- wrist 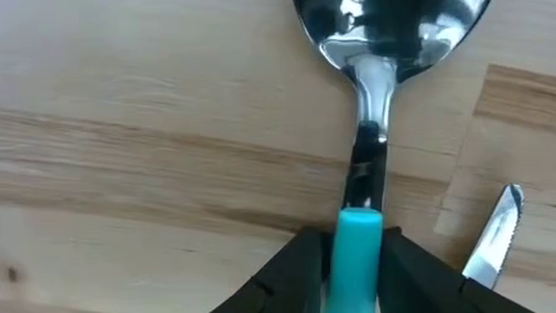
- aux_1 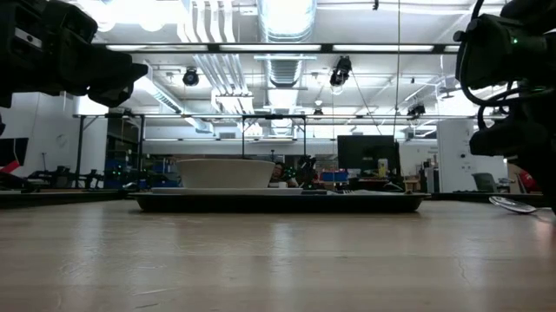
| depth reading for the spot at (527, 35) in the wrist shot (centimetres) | 8 |
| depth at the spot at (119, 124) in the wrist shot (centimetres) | 10 |
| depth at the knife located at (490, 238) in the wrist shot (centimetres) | 10 |
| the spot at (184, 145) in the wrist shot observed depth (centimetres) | 10 |
